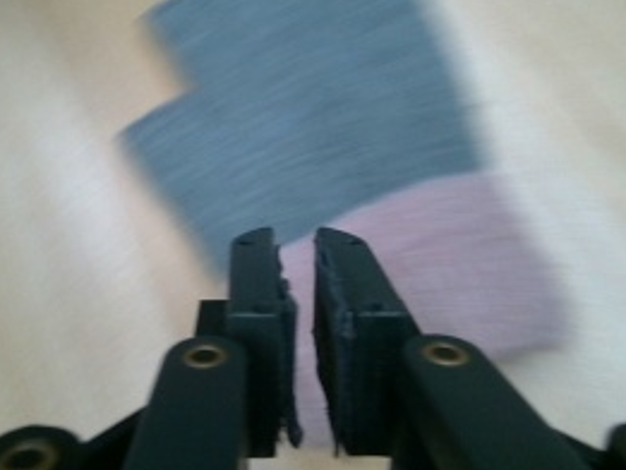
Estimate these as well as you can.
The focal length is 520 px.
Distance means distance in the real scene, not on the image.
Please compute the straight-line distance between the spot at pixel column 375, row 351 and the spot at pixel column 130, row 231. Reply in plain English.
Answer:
Approximately 11.9 centimetres.
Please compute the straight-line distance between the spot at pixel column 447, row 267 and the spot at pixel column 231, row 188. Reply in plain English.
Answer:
Approximately 7.1 centimetres.
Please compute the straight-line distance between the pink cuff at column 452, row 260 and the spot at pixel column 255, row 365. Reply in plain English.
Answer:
Approximately 8.6 centimetres.
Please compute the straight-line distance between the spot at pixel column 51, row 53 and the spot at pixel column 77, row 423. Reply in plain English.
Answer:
Approximately 13.4 centimetres.
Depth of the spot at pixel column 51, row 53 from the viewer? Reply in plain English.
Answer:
Depth: 18.7 centimetres.
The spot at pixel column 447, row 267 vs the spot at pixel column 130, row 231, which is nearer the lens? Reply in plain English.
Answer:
the spot at pixel column 447, row 267
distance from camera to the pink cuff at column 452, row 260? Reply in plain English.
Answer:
14.5 centimetres.
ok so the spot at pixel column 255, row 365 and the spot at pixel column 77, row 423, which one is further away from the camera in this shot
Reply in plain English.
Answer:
the spot at pixel column 77, row 423
